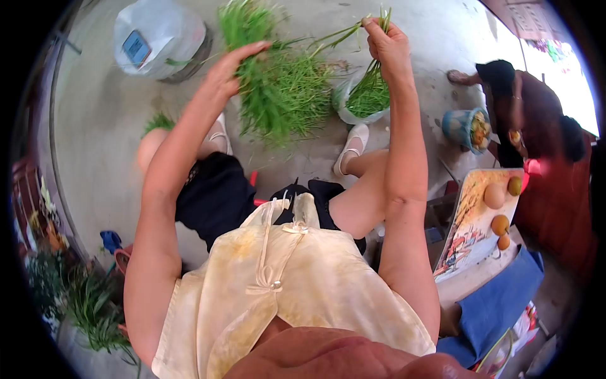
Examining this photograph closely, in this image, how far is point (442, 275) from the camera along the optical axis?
0.48 meters

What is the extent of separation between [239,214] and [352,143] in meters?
0.54

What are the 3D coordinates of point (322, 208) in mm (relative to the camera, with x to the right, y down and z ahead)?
(43, 61, 507)

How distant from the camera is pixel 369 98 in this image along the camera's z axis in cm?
70.5

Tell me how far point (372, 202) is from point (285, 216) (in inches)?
8.13

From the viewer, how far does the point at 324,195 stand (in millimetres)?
551

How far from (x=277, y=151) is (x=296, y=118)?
0.16 m

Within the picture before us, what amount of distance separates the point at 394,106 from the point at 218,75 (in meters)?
0.29

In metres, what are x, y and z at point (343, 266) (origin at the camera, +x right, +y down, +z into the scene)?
(0.053, 0.114, 0.255)

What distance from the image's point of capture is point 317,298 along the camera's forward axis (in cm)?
18.9

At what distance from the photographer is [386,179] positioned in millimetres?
360

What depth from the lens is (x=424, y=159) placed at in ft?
0.97

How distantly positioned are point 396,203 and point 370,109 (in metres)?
0.54

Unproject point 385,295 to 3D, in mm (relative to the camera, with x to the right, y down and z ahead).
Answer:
(94, 130, 189)

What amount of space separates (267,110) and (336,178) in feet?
2.02

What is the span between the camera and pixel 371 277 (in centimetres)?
22.2

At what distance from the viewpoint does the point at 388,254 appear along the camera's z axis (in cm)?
26.8

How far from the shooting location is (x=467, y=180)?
363 mm
